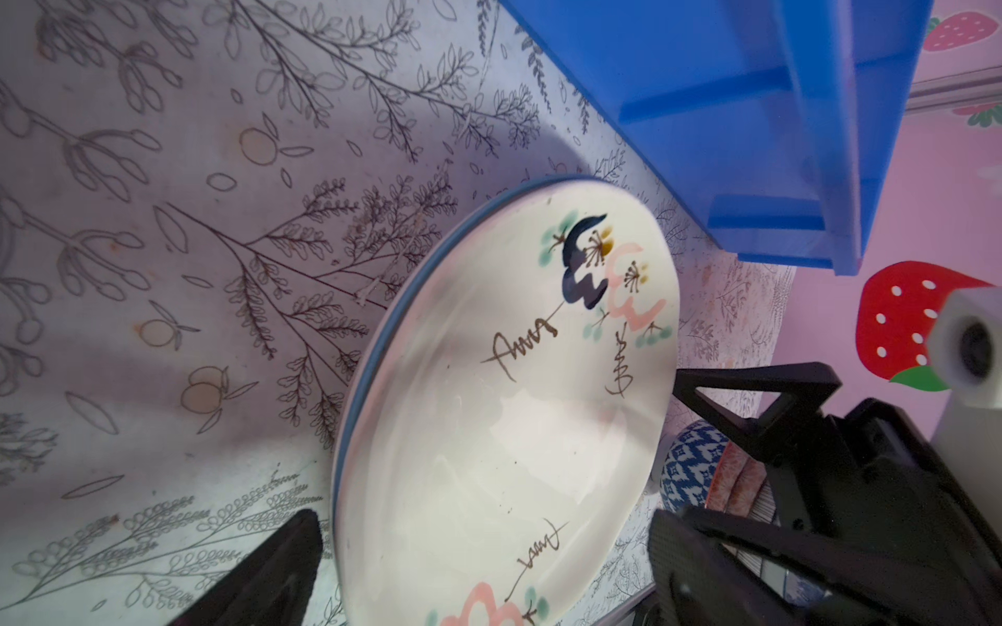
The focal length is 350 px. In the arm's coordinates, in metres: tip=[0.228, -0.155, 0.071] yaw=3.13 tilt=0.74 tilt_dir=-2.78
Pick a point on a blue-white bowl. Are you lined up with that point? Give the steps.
Blue-white bowl: at (685, 471)
Spot straight below the gripper: (417, 471)
Offset right in the picture ≈ 0.243 m
Offset up in the picture ≈ -0.101 m
Picture right, in the arm's axes = (cos(yaw), sin(yaw)) = (cos(3.13), sin(3.13)) = (-1.000, 0.012)
Picture up, in the arm's axes = (-sin(yaw), cos(yaw)) = (-0.012, -1.000)
Move = offset right × picture right + offset up × picture up = 0.243 × (-1.000, 0.012) + (-0.101) × (-0.012, -1.000) = (-0.242, 0.104) m
New position = tip + move = (0.228, -0.155) + (-0.242, 0.104) = (-0.014, -0.051) m
Distance to move = √((-0.242)² + 0.104²) = 0.263 m
Lined up (within 0.02 m)? 0.263 ≥ 0.02, so no
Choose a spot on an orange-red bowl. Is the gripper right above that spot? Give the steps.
Orange-red bowl: at (732, 483)
Spot straight below the gripper: (417, 471)
Offset right in the picture ≈ 0.240 m
Offset up in the picture ≈ -0.092 m
Picture right, in the arm's axes = (cos(yaw), sin(yaw)) = (cos(3.13), sin(3.13)) = (-1.000, 0.012)
Picture up, in the arm's axes = (-sin(yaw), cos(yaw)) = (-0.012, -1.000)
Move = offset right × picture right + offset up × picture up = 0.240 × (-1.000, 0.012) + (-0.092) × (-0.012, -1.000) = (-0.239, 0.095) m
New position = tip + move = (0.228, -0.155) + (-0.239, 0.095) = (-0.011, -0.060) m
Distance to move = √((-0.239)² + 0.095²) = 0.257 m
Lined up (within 0.02 m)? 0.257 ≥ 0.02, so no
